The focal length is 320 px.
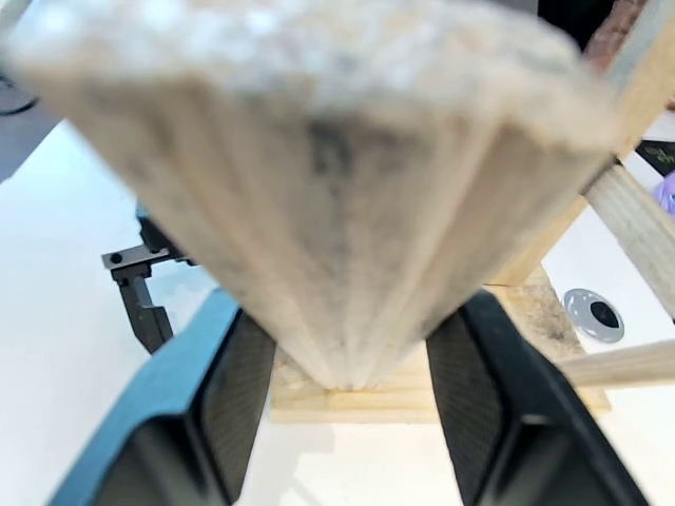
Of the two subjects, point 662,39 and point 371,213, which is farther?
point 662,39

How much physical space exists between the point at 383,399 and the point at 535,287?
6.18 inches

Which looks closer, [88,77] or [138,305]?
[88,77]

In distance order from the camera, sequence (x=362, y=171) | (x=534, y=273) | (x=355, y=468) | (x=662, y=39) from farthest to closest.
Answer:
(x=534, y=273)
(x=355, y=468)
(x=662, y=39)
(x=362, y=171)

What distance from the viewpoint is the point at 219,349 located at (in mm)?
61

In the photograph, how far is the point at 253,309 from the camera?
67mm

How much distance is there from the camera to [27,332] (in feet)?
0.729

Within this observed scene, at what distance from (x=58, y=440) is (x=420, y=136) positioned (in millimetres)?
256

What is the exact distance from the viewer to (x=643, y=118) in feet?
0.490

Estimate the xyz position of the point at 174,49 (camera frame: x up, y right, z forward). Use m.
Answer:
(0.031, -0.024, 0.046)

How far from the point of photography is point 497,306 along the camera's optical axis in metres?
0.070

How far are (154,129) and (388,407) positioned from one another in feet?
0.675

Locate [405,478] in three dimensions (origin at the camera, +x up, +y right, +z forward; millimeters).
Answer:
(-124, 38, 190)

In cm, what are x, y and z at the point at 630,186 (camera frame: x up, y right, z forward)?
(3.6, 12.6, 13.9)

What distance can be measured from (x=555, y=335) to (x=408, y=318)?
226mm

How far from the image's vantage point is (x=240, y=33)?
0.047 m

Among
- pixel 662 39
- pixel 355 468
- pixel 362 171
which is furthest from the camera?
pixel 355 468

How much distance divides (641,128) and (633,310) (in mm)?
191

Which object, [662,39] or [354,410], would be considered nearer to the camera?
[662,39]

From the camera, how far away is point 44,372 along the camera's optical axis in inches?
8.17

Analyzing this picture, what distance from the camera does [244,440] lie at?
6.9 centimetres

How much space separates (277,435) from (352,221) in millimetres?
186

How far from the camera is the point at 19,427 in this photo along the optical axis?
187mm
